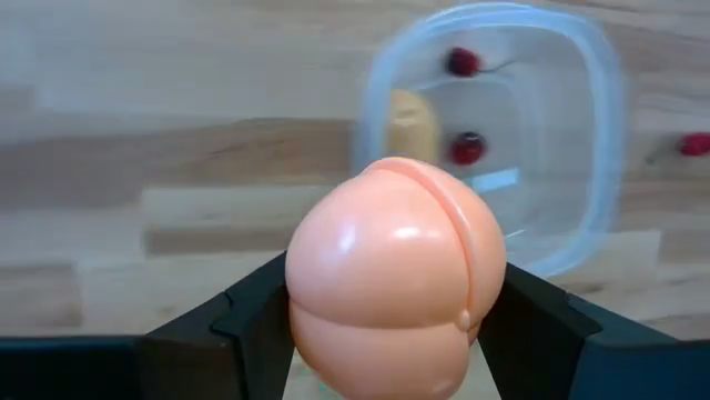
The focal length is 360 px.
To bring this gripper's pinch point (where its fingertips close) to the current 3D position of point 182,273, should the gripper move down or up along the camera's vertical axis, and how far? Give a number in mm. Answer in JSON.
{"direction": "down", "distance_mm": 26}

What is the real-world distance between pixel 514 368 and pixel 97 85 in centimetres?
24.3

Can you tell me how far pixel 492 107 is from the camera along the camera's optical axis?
0.260 m

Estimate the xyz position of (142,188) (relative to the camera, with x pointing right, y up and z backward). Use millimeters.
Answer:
(-131, 9, -217)

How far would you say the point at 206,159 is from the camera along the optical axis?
22.2 centimetres

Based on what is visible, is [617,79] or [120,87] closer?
[120,87]

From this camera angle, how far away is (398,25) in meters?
0.234

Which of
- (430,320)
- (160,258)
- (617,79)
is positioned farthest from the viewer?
(617,79)

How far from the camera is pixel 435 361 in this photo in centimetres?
7.9

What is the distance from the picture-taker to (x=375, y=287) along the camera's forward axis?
0.246 feet

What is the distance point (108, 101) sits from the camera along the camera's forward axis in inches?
8.03

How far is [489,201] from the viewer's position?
273 millimetres

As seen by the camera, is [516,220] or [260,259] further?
[516,220]

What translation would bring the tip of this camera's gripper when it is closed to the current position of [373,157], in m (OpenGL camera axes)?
(-0.002, 0.045, -0.089)

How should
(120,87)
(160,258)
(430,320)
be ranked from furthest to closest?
(160,258), (120,87), (430,320)

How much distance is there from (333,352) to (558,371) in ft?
0.147

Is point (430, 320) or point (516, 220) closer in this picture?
point (430, 320)

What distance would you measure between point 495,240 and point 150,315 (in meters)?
0.231

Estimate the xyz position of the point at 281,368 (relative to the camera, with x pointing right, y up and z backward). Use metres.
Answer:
(-0.018, -0.038, -0.083)

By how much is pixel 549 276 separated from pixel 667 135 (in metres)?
0.158

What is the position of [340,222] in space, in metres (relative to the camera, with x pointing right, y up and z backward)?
(-0.004, -0.004, -0.081)

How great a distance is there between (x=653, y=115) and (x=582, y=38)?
9.8cm

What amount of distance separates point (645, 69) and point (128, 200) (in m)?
0.392

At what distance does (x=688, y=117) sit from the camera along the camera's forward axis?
1.006ft

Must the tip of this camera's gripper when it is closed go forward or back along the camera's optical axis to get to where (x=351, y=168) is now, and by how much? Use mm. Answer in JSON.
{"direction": "forward", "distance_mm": 134}

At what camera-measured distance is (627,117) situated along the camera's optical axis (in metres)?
0.291

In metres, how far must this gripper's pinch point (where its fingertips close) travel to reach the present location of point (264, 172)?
0.146
